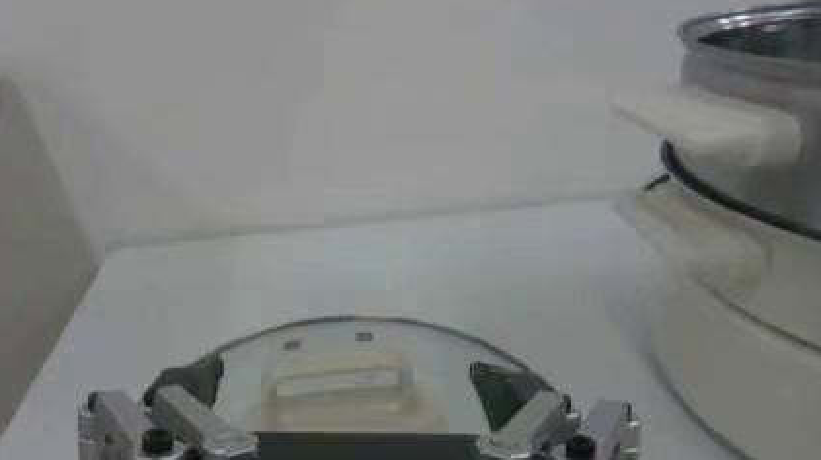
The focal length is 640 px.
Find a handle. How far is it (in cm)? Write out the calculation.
Location: (724, 129)
Endpoints: (617, 99), (798, 149)
Size in pixels = √((798 - 617)² + (149 - 99)²) = 188 px
Physical size ≈ 8.8 cm
Distance = focal length · physical size / size in pixels = 640 · 8.8 / 188 = 30.0 cm
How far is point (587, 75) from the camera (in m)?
0.63
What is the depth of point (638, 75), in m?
0.64
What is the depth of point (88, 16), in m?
0.60
